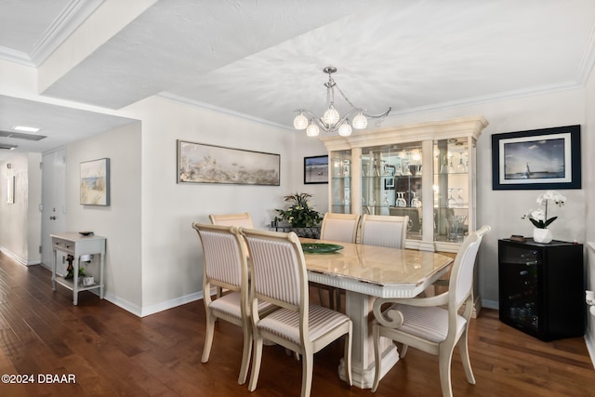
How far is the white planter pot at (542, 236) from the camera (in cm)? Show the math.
Edge pixels: (532, 235), (552, 235)
Real span: about 17.7 cm
Apparent span = 552 - 532 = 20 px
Focal length: about 310 px
Distance = focal length * real span / apparent span = 310 * 17.7 / 20 = 274.4 cm
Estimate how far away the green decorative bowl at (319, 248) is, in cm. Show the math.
Edge pixels: (301, 248), (343, 248)
Real span: about 35.0 cm
Apparent span = 343 - 301 = 42 px
Distance = focal length * real span / apparent span = 310 * 35.0 / 42 = 258.3 cm
